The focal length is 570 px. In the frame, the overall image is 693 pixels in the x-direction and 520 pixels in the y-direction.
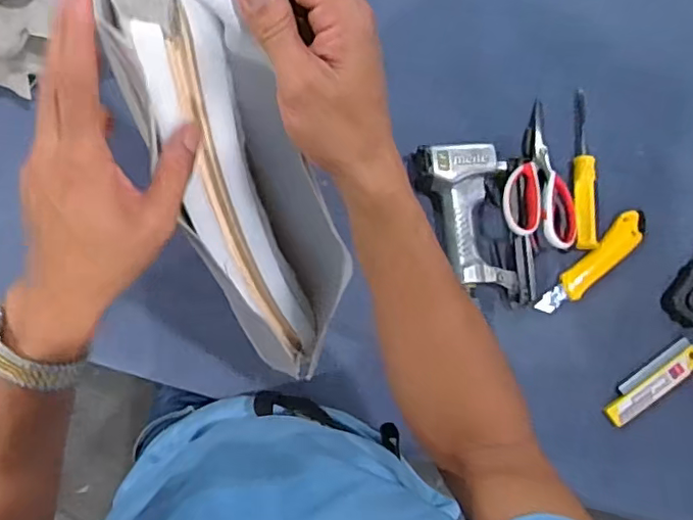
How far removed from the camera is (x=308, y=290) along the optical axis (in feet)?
1.707

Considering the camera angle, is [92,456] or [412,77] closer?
[412,77]

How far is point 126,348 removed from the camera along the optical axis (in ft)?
2.169

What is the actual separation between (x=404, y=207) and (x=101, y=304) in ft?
0.580

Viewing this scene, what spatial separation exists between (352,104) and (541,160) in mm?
483

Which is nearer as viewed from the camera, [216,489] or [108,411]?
[216,489]

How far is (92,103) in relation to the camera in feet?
0.919

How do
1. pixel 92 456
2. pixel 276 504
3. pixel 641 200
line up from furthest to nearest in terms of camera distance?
pixel 92 456 > pixel 641 200 > pixel 276 504

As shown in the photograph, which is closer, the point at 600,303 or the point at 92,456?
the point at 600,303

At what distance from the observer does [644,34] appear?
2.331 ft

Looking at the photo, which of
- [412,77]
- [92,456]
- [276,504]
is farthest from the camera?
[92,456]

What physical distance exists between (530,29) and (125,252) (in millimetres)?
637

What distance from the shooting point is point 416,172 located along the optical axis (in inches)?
27.80

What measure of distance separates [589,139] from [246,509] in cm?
61.9

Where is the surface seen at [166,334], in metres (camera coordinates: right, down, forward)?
(-0.217, 0.090, 0.676)

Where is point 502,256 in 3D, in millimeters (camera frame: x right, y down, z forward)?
(187, -4, 706)

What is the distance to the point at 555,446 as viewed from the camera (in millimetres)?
705

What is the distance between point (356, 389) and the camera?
646 mm

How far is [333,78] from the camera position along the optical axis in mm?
289

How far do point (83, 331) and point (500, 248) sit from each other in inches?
20.49

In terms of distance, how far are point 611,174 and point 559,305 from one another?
0.188 metres

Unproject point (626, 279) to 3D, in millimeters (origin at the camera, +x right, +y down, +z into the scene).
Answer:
(336, 24, 715)

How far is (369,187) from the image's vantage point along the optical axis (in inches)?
12.52
